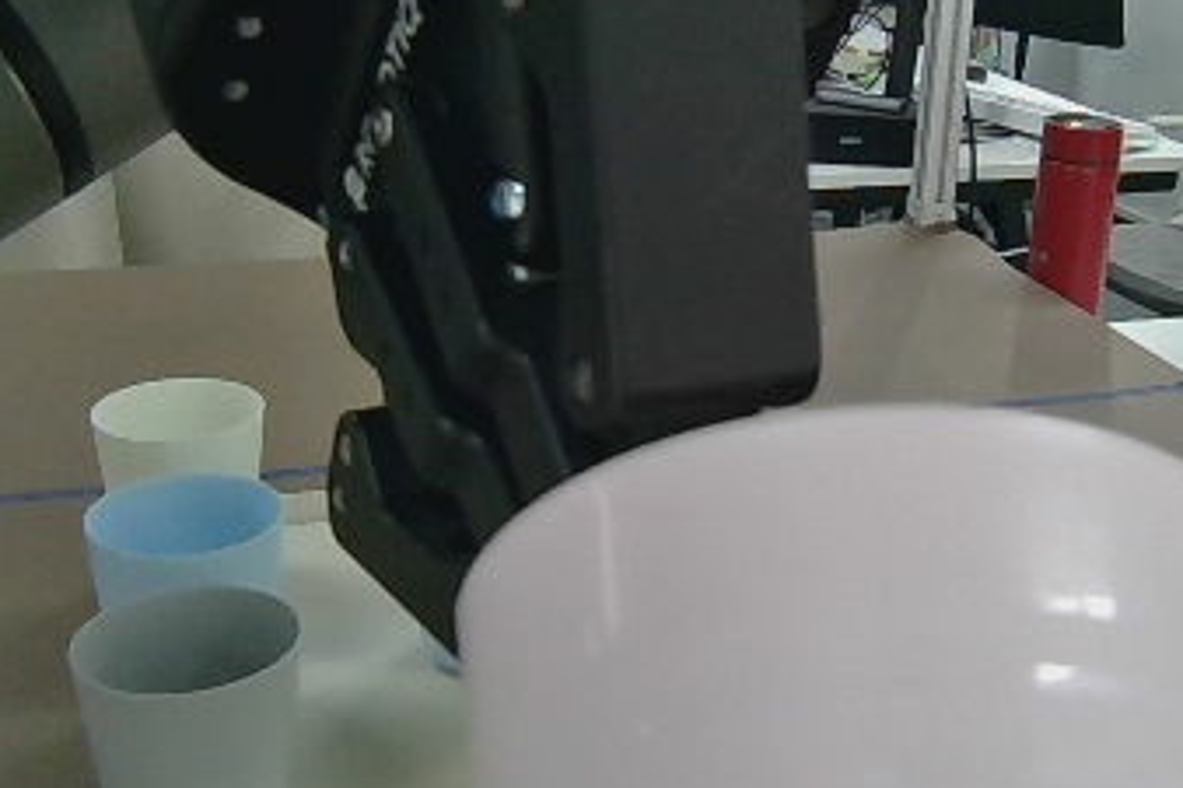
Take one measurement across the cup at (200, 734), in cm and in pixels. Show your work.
True size ~ 6.6 cm
Opposite edges: (92, 758), (291, 715)
Size in pixels = sqrt((291 - 92)**2 + (758 - 715)**2) = 204 px
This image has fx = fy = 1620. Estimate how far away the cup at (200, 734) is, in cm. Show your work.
Distance from the camera = focal length * true size / size in pixels = 1620 * 6.6 / 204 = 52.4 cm
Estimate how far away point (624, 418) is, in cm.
20.2
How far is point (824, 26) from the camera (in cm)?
31.5
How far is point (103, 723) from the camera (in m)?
0.541
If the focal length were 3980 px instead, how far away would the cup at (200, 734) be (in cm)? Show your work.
Distance from the camera = focal length * true size / size in pixels = 3980 * 6.6 / 204 = 128.8 cm
